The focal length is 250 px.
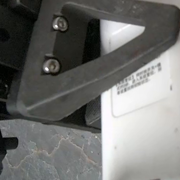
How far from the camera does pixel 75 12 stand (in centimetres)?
13.5

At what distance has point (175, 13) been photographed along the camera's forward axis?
0.094 metres

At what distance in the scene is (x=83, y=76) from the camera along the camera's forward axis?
4.55 inches

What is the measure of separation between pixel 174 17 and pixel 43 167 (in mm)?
368

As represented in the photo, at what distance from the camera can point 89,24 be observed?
142 mm

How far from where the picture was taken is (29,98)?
0.415ft

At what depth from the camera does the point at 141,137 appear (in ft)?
0.324

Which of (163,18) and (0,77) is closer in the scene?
(163,18)

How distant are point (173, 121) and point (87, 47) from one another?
7.0cm

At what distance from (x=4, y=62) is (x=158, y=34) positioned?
0.250 feet

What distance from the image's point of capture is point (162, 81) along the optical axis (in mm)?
97

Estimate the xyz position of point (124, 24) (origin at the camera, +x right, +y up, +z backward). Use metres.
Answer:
(0.017, 0.030, -0.122)

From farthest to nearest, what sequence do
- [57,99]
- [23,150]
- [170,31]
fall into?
[23,150]
[57,99]
[170,31]

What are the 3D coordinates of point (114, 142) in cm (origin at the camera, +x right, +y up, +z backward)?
(1.1, -2.1, -10.9)

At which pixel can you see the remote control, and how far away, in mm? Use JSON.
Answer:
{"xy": [164, 111], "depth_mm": 93}

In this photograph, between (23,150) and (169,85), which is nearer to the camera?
(169,85)

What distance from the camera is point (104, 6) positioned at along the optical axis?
12.0 cm

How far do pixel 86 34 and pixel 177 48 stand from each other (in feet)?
0.193
